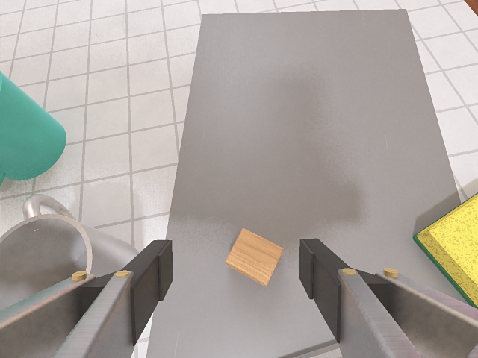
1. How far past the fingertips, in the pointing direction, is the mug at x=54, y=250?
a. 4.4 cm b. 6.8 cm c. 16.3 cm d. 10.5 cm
b
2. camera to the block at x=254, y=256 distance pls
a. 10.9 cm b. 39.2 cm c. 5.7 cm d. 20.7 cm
d
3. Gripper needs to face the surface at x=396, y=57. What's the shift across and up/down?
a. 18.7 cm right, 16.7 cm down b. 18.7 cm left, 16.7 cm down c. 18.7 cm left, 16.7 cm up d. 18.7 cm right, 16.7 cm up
d
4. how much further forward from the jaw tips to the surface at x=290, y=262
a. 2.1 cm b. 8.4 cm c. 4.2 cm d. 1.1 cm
b
